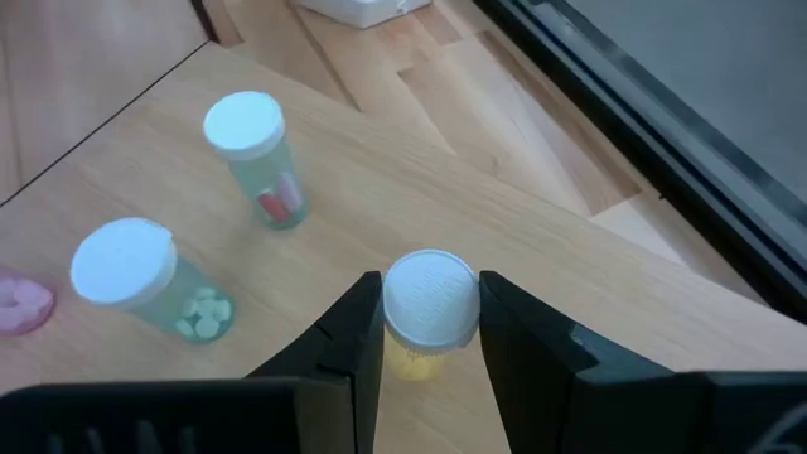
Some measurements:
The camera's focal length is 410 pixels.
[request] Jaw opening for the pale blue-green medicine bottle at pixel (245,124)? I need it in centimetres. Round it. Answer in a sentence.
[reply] Width-wise, the pale blue-green medicine bottle at pixel (245,124) comes in at 2 centimetres.
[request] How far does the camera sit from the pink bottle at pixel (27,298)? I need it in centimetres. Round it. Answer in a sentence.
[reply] In this image, the depth of the pink bottle at pixel (27,298) is roughly 16 centimetres.
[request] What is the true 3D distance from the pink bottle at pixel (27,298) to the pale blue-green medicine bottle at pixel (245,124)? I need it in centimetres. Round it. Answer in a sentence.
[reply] Measured point to point, the pink bottle at pixel (27,298) and the pale blue-green medicine bottle at pixel (245,124) are 12 centimetres apart.
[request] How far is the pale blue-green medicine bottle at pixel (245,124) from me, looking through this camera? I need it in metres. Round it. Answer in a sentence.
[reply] The pale blue-green medicine bottle at pixel (245,124) lies at roughly 0.14 metres from the camera.
